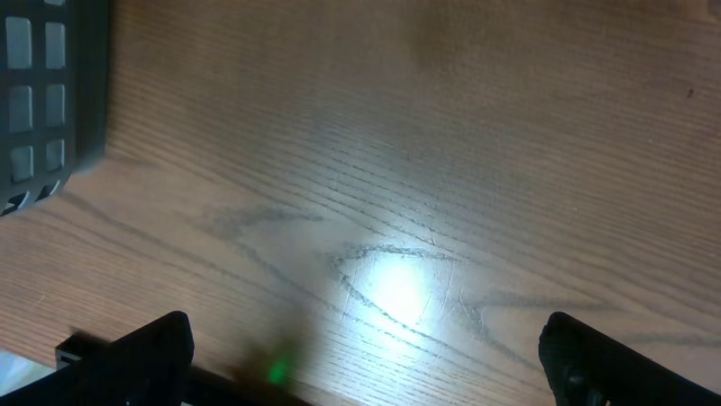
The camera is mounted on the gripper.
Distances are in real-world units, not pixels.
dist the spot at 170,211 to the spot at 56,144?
Just about 90 millimetres.
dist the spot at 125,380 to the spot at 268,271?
Just about 239 millimetres.
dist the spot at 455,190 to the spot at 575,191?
Just about 78 millimetres.
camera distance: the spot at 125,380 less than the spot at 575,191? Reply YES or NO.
YES.
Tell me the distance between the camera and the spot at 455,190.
258 millimetres.
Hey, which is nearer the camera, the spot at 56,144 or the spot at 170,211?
The nearer one is the spot at 56,144.
